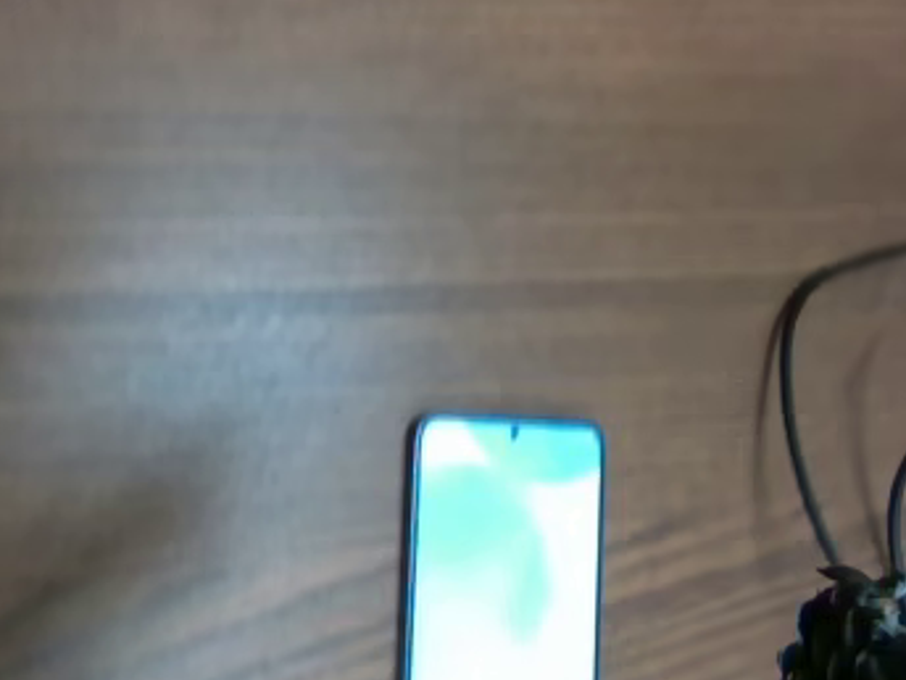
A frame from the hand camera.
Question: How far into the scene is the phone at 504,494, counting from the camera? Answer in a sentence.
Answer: The depth is 0.305 metres.

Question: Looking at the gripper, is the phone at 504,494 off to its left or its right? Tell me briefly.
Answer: Right.

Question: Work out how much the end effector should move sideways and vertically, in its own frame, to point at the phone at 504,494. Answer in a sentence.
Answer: It's 0.061 metres right and 0.111 metres down in the gripper's frame.

